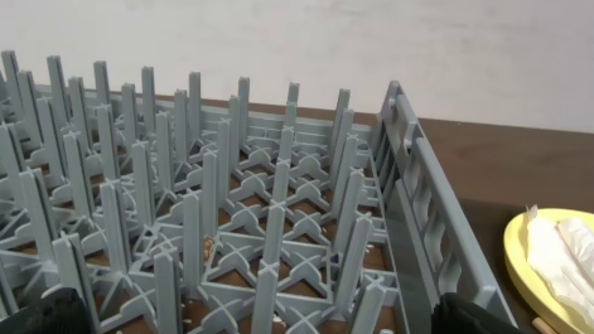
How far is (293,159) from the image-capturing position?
461 millimetres

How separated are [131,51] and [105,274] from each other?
0.390 meters

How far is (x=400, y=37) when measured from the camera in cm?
57.7

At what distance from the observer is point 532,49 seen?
1.947 feet

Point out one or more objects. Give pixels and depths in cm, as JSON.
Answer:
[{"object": "napkin", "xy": [579, 274], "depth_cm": 34.8}]

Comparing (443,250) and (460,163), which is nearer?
(443,250)

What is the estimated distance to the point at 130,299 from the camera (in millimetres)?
283

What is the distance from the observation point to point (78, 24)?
0.549 meters

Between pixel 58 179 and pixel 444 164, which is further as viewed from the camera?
pixel 444 164

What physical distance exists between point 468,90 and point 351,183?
406 mm

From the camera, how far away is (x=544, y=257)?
365 millimetres

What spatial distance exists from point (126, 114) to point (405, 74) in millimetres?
393

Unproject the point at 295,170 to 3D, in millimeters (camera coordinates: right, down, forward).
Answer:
(-2, 4, 441)

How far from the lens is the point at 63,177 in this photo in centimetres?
38.3

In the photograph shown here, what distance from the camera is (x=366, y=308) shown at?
0.210 meters

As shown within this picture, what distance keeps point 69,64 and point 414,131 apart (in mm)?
500

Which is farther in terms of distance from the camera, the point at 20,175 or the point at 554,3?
the point at 554,3

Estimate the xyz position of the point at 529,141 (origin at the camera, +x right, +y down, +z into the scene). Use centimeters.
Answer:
(32.8, -3.6, 61.1)
